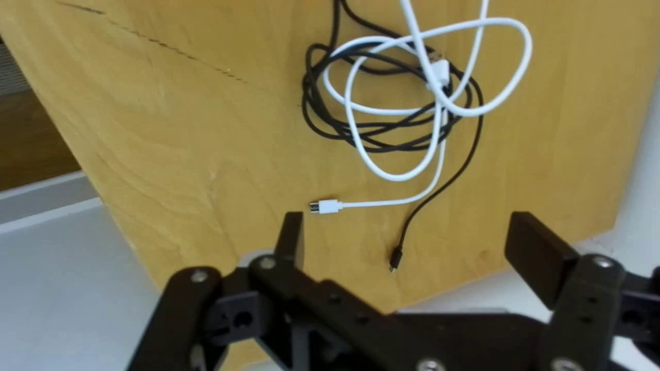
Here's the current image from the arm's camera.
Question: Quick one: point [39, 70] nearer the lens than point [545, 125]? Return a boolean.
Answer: true

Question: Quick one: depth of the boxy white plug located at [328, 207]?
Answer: Its depth is about 0.316 metres.

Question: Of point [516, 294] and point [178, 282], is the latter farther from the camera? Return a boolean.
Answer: false

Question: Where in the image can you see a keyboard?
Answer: I don't see the keyboard anywhere in the frame.

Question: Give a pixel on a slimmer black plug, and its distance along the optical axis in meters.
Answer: [396, 257], 0.365 metres

